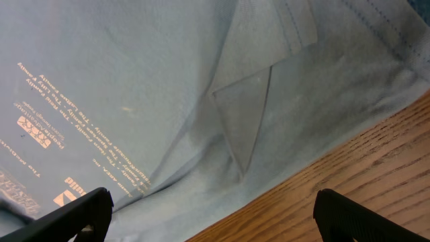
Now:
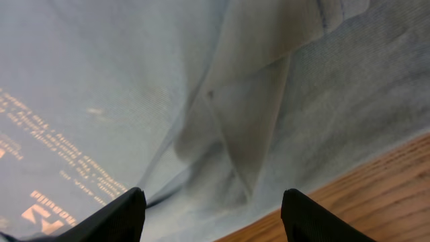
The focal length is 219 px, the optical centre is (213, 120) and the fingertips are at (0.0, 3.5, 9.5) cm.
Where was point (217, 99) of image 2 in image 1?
[219, 98]
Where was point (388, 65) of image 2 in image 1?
[336, 77]
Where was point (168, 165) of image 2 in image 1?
[181, 153]
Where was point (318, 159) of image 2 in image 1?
[295, 147]
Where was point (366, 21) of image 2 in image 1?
[319, 47]
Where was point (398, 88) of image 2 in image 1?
[345, 93]
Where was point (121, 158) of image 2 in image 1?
[143, 147]
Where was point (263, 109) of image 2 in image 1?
[252, 108]
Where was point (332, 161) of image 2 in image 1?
[305, 149]
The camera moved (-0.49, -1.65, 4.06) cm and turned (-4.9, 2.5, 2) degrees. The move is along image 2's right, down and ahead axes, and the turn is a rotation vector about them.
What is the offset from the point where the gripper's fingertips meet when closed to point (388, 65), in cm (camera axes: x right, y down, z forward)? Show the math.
Same point in image 1: (336, 77)
Lens distortion: small
Corrected for the turn = (336, 77) rotated by (4.9, -2.5, -2) degrees = (324, 54)
Shift in x = 324 − 388 = -64 px
Pixels from centre = 324 − 213 = 111 px
Depth = (focal length × move right − pixels from centre × move ahead) / shift = (219 × (-0.49) − 111 × 4.06) / (-64) = (-107.31 − 450.66) / (-64) = -557.97 / (-64) = 8.7 cm
Right of the camera = (x − centre x) × depth / focal length = (388 − 213) × 8.7 / 219 = 7.0 cm
Down from the camera = (y − centre y) × depth / focal length = (65 − 120) × 8.7 / 219 = -2.2 cm
Offset = (right, down, depth) − fingertips = (7.0, -2.2, 8.7) − (0.0, 3.5, 9.5) = (7.0, -5.7, -0.8) cm
Between the fingers? no
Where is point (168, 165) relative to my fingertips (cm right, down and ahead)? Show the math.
Same point in image 1: (181, 153)
Lens distortion: small
Corrected for the turn = (181, 153) rotated by (4.9, -2.5, -2) degrees = (172, 135)
Shift in y = 135 − 165 = -30 px
Pixels from centre = 135 − 120 = 15 px
Depth = (focal length × move down − pixels from centre × move ahead) / shift = (219 × (-1.65) − 15 × 4.06) / (-30) = (-361.35 − 60.9) / (-30) = -422.25 / (-30) = 14.1 cm
Right of the camera = (x − centre x) × depth / focal length = (168 − 213) × 14.1 / 219 = -2.9 cm
Down from the camera = (y − centre y) × depth / focal length = (165 − 120) × 14.1 / 219 = 2.9 cm
Offset = (right, down, depth) − fingertips = (-2.9, 2.9, 14.1) − (0.0, 3.5, 9.5) = (-2.9, -0.6, 4.6) cm
Between the fingers? no
